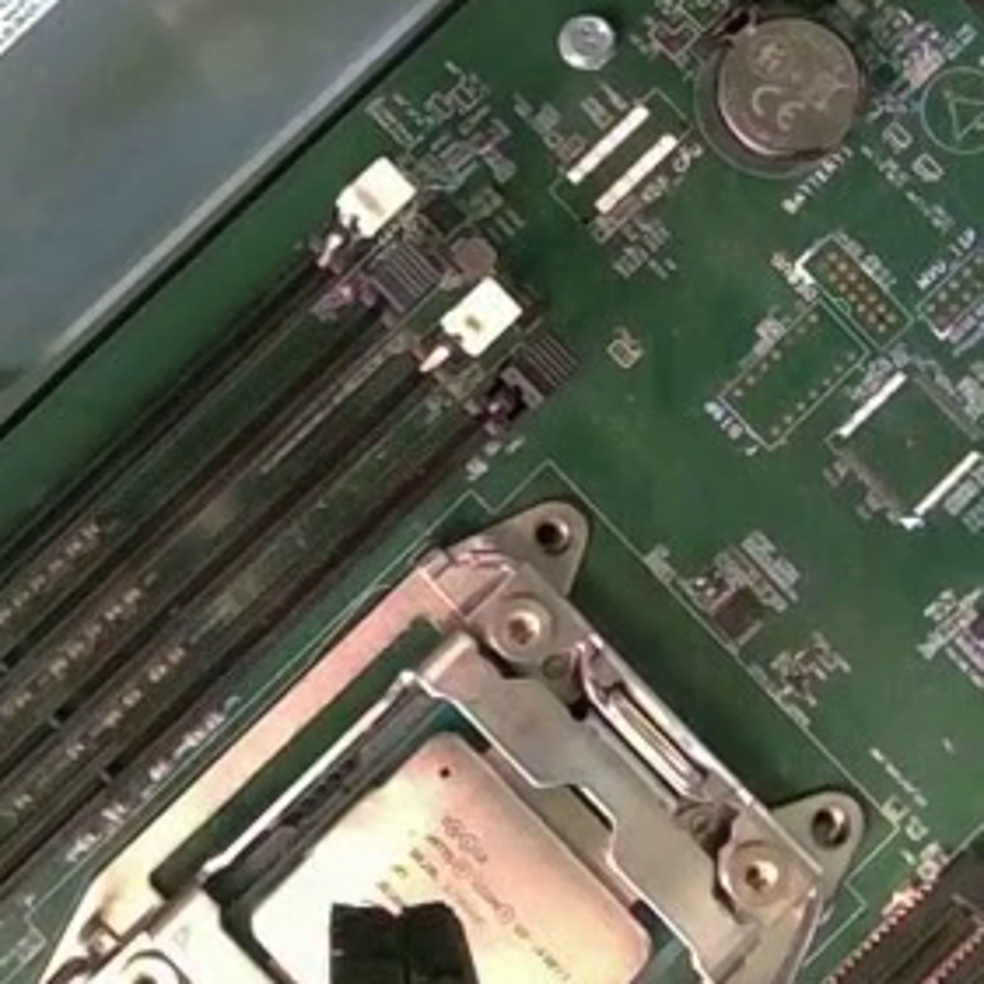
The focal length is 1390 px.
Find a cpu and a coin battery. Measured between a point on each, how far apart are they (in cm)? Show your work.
Cpu: at (509, 877), depth ≈ 18.2 cm
Coin battery: at (782, 89), depth ≈ 18.9 cm
Offset in the image plane ≈ 11.2 cm
Depth offset = 18.9 − 18.2 = 0.7 cm
Distance = √(offset in the image plane² + depth offset²) = √(11.2² + 0.7²) = 11.2 cm
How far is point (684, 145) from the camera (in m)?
0.195
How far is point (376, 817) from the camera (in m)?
0.182
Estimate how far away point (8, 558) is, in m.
0.189
